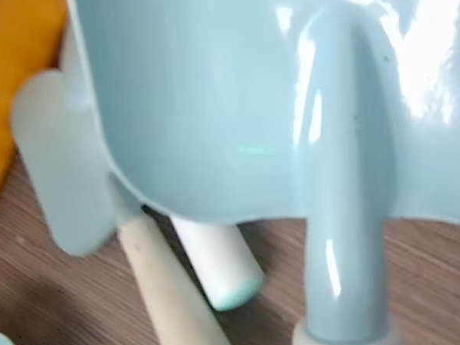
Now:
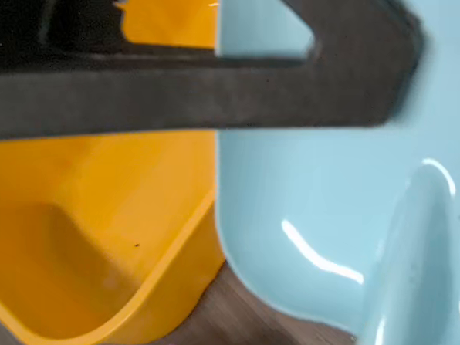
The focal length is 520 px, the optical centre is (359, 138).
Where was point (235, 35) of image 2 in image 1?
moved
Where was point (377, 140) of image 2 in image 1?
moved
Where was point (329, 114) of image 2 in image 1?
moved
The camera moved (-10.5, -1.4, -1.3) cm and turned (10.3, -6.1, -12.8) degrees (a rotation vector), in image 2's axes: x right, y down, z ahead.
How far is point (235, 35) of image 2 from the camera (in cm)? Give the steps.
Same point in image 1: it moved, so can't triangulate
Depth by eye ≈ 8.6 cm
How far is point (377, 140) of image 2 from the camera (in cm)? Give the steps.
Same point in image 1: it moved, so can't triangulate
Depth by eye ≈ 8.7 cm
